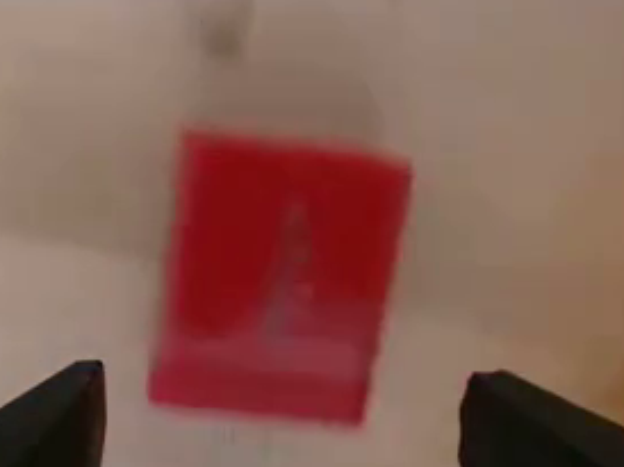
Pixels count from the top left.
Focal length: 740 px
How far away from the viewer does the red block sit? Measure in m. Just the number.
0.141

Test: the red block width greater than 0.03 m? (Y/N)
Y

